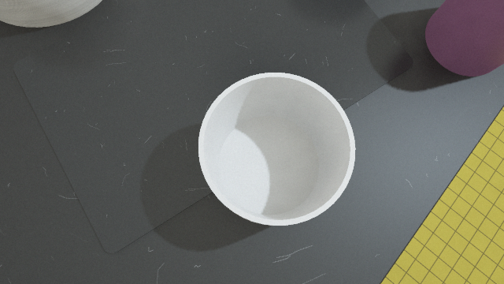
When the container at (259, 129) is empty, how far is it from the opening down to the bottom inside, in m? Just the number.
0.077
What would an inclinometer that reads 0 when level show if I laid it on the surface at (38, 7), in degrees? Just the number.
84
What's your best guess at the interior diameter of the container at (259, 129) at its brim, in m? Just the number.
0.112
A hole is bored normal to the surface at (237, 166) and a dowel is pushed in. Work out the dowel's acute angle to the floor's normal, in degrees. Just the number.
0
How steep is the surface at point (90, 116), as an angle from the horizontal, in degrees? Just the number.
0
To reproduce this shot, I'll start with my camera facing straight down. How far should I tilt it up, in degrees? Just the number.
15
